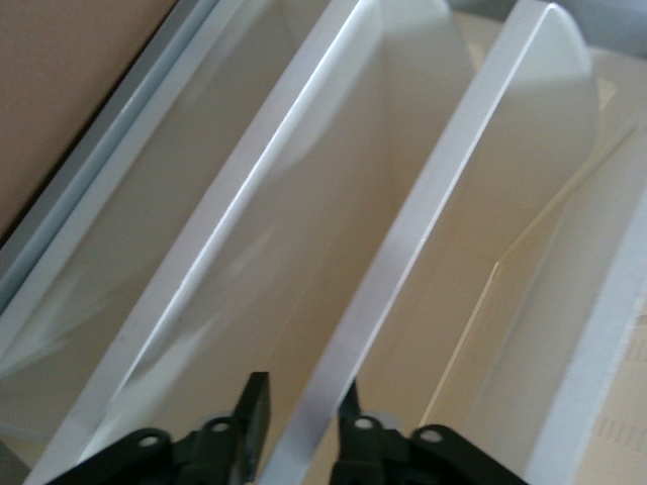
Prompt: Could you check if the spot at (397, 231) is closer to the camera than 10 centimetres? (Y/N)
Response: N.

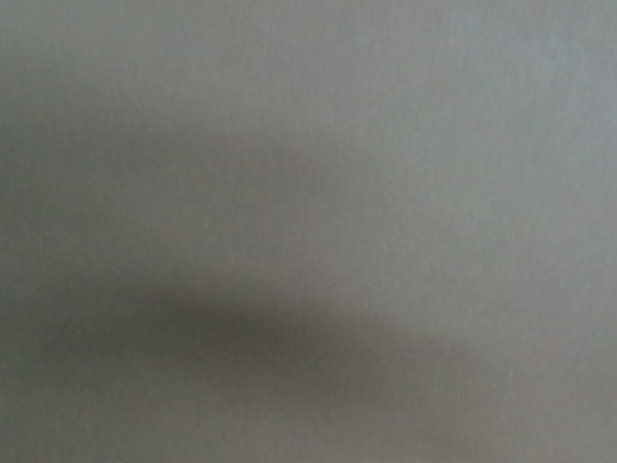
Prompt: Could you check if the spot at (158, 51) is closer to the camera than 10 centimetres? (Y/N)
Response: N.

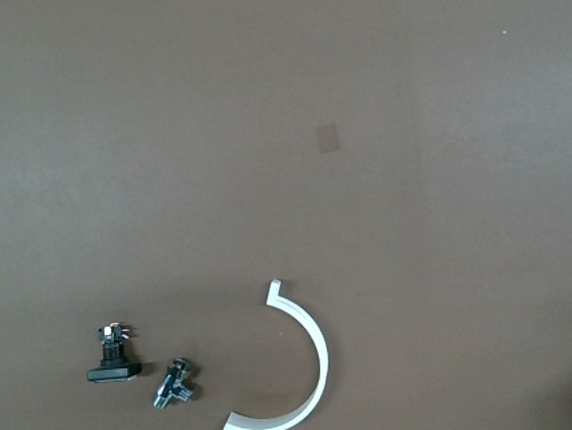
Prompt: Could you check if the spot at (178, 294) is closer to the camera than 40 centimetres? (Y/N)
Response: N.

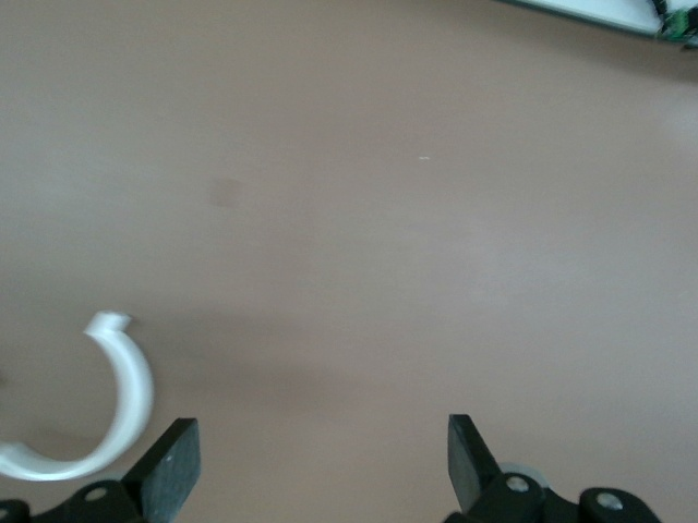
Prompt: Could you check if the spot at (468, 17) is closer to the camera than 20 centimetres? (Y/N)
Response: N.

